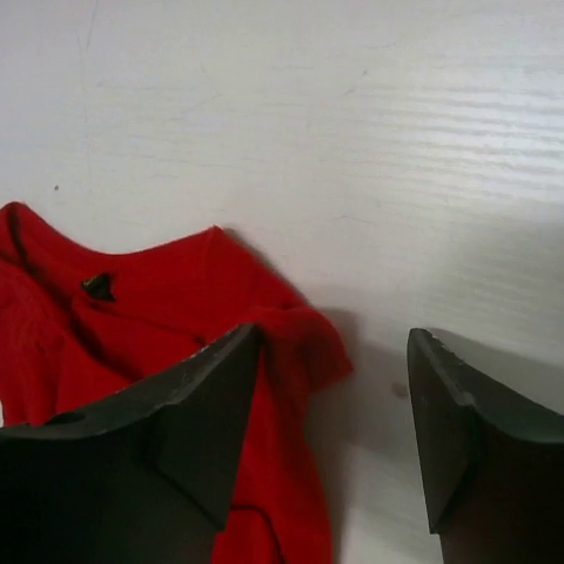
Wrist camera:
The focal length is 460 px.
Input: The red cloth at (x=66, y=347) is on the left or the right of the end effector?
Output: left
Input: Work out how far the red cloth is from the camera's viewpoint. [inches] Number only.
Output: 9
